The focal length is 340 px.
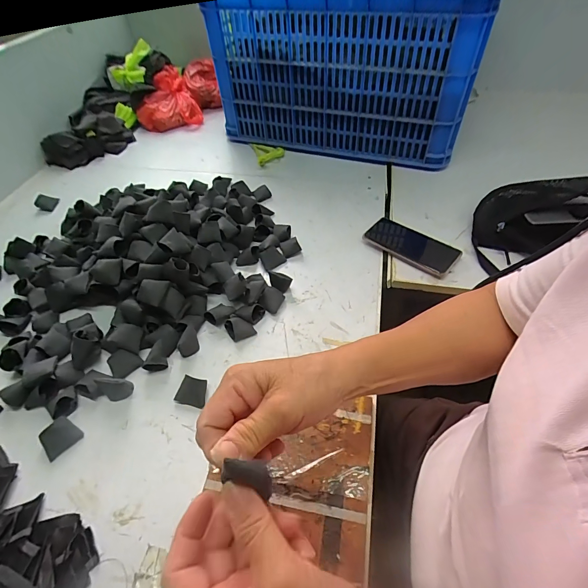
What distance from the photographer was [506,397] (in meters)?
0.246

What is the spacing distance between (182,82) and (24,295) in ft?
2.530

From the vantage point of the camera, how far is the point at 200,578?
177 millimetres

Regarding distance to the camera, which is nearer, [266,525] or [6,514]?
[266,525]

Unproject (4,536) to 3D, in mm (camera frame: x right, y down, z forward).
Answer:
(-297, 249, 352)

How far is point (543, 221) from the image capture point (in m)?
0.587

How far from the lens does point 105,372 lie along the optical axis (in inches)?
19.36

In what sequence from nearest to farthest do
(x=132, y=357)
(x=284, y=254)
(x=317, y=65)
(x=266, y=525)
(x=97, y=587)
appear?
(x=266, y=525)
(x=97, y=587)
(x=132, y=357)
(x=284, y=254)
(x=317, y=65)

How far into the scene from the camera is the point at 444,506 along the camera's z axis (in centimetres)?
31.3

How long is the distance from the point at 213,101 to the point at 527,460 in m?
1.124

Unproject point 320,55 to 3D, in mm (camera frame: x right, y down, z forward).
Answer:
(55, -499, 719)

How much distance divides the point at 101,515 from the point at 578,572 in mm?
426

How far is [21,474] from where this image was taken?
1.344 ft

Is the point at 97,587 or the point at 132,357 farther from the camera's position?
the point at 132,357

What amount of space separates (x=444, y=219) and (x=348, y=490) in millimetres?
538

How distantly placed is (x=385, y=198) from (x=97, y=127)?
75.1 cm

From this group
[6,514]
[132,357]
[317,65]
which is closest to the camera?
[6,514]

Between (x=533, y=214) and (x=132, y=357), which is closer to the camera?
(x=132, y=357)

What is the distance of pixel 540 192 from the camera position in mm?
652

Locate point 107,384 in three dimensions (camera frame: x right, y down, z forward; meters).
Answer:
(-0.245, 0.119, 0.452)

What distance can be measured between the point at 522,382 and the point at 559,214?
501 mm

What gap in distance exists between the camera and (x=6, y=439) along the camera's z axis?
439mm

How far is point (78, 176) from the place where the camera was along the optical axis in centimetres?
84.3
